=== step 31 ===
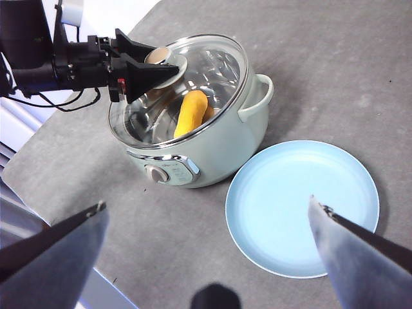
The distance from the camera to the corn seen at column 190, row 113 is 49 centimeters.
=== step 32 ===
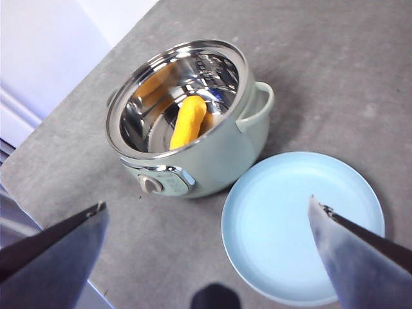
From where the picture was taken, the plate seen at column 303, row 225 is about 39 centimeters away.
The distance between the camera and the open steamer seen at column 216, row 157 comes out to 39 centimeters.
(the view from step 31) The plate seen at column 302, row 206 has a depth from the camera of 41 centimeters.
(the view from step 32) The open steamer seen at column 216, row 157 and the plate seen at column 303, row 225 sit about 15 centimeters from each other.
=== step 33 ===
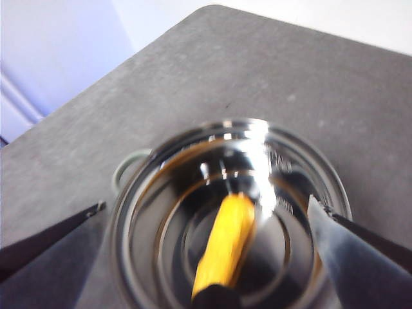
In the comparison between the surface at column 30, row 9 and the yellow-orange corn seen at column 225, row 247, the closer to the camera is the yellow-orange corn seen at column 225, row 247.
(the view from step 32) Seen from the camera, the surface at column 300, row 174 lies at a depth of 43 centimeters.
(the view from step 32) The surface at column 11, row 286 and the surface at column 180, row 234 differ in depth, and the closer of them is the surface at column 11, row 286.
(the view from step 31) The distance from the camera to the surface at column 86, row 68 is 36 centimeters.
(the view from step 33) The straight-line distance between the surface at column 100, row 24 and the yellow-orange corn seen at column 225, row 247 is 122 centimeters.
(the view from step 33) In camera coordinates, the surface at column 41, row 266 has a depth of 8 centimeters.
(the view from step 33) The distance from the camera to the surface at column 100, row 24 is 123 centimeters.
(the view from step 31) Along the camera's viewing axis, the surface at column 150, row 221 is 50 centimeters out.
